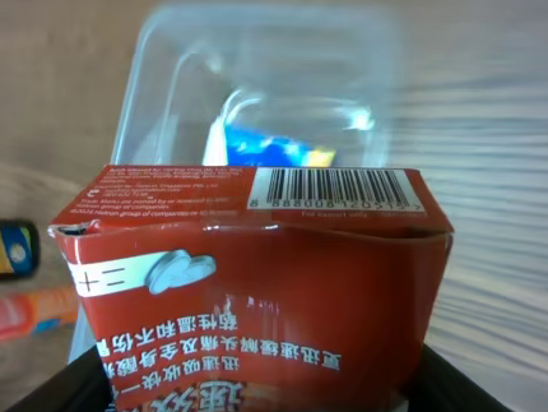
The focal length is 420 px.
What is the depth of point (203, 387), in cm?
7.6
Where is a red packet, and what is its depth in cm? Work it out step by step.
Location: (256, 272)
Edges: (82, 297), (433, 297)
Size in pixels = 433 − 82 = 351 px
Physical size ≈ 5.7 cm
Depth = focal length × physical size / size in pixels = 420 × 5.7 / 351 = 6.8 cm
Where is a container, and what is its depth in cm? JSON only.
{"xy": [270, 68], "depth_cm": 30.1}
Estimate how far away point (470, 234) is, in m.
0.253
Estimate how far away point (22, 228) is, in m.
0.349
